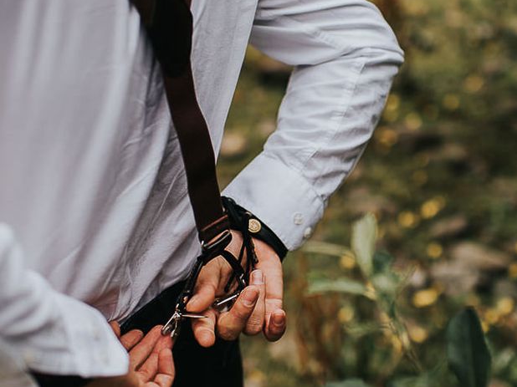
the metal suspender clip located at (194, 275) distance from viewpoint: 119.8 centimetres
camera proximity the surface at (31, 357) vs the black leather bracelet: the surface at (31, 357)
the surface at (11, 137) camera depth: 103.7 centimetres
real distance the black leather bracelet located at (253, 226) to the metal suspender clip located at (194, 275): 10.4 centimetres
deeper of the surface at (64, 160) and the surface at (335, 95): the surface at (335, 95)
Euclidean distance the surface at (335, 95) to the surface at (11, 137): 36.3 centimetres
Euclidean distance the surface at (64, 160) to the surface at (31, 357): 17.1 centimetres
